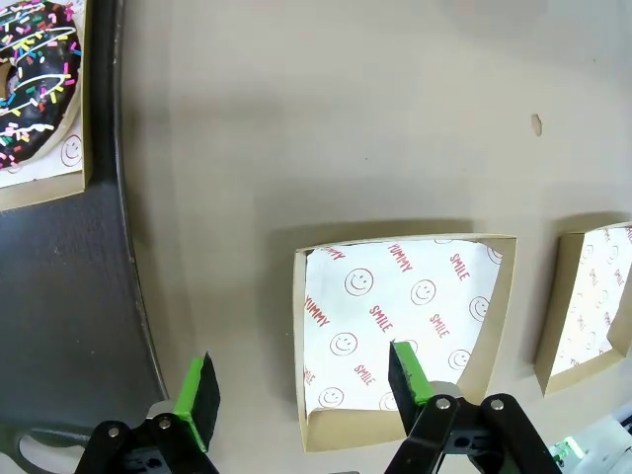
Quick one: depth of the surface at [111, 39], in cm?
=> 15.4 cm.
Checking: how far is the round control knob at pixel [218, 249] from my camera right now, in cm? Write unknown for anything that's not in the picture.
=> unknown
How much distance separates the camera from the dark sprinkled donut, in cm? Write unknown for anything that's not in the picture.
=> 12.0 cm.
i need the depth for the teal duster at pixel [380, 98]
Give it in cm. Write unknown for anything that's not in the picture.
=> unknown
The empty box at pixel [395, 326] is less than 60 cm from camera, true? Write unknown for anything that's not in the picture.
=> Yes.
